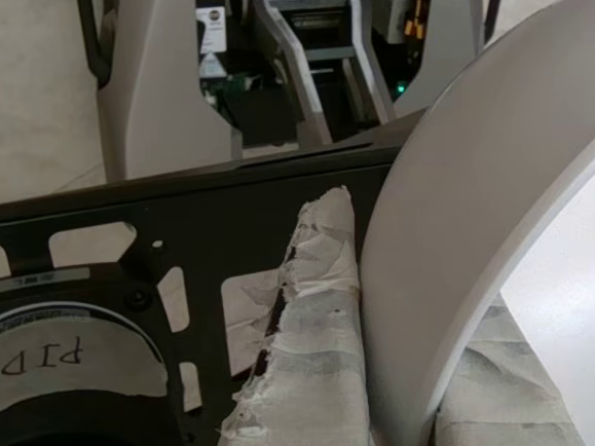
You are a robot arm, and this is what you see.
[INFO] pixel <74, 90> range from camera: 1099 mm
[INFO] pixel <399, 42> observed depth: 1004 mm
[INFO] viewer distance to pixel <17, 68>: 1053 mm
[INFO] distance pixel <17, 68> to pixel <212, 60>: 342 mm
